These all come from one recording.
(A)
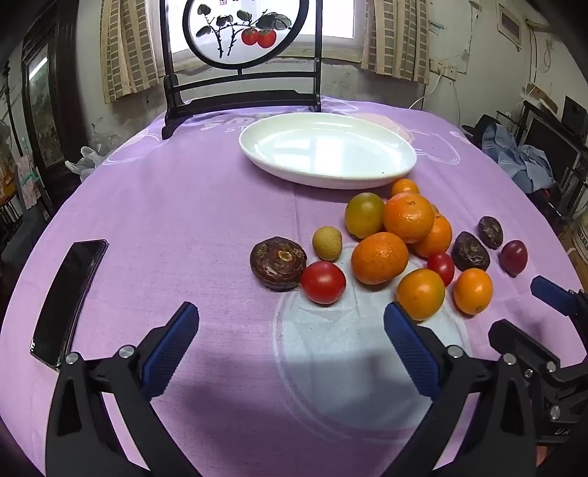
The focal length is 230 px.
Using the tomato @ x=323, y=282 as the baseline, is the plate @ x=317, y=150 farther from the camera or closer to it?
Farther.
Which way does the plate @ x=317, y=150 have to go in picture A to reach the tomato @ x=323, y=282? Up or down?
Down.
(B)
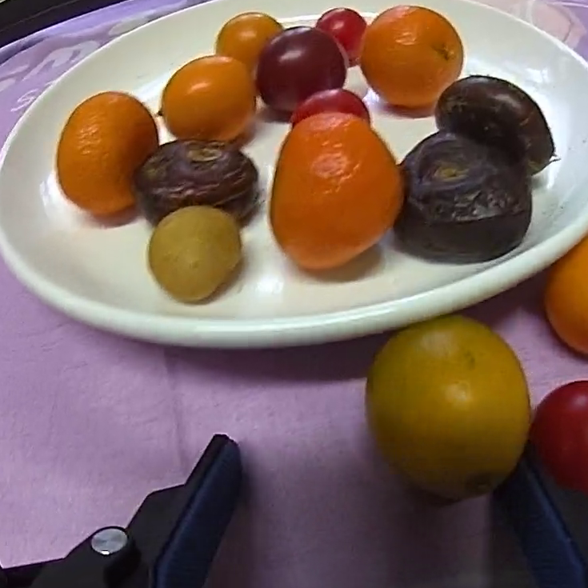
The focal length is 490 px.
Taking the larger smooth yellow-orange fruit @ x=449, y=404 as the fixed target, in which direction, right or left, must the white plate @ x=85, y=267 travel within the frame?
Right.
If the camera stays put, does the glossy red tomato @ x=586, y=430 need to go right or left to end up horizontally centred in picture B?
Left.
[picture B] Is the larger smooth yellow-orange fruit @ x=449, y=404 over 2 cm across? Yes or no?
Yes.
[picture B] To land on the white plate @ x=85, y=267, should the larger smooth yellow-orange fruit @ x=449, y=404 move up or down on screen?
Up.
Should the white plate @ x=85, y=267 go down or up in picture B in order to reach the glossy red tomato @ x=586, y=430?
Down.
